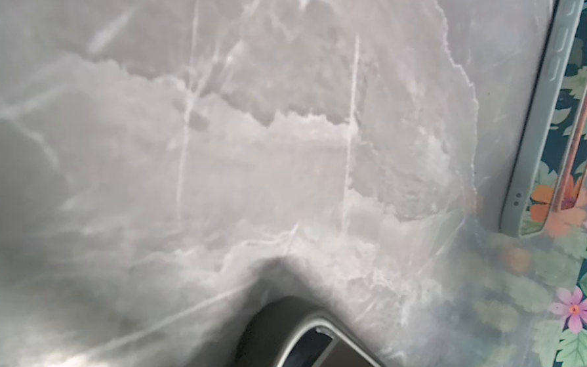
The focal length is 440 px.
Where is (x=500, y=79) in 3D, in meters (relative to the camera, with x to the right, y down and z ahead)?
(0.091, -0.043, 0.221)

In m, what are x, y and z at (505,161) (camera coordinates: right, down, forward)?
(0.110, -0.009, 0.256)

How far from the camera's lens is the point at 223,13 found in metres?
0.09

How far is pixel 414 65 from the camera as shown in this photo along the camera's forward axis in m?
0.15

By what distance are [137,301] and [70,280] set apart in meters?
0.01

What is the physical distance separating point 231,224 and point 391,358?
0.398ft

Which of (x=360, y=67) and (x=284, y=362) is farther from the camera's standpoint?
(x=360, y=67)

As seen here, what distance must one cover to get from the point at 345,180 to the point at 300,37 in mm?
43

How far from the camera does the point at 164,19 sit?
2.94 inches

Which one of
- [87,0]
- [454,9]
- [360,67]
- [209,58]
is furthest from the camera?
[454,9]

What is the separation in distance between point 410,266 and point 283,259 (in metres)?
0.09

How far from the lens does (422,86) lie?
0.16 metres

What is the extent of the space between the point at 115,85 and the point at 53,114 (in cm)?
1.1

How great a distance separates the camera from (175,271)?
85mm

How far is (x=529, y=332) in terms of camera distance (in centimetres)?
43.9

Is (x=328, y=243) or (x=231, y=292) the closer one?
(x=231, y=292)

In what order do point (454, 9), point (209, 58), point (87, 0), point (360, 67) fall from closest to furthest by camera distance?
1. point (87, 0)
2. point (209, 58)
3. point (360, 67)
4. point (454, 9)

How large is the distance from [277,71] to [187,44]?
0.03 m

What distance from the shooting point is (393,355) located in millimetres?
188

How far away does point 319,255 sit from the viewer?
12.7cm

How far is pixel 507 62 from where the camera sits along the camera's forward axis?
0.735 ft

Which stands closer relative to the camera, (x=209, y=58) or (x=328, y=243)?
(x=209, y=58)

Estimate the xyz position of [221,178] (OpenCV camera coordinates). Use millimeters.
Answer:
(-16, -1, 91)
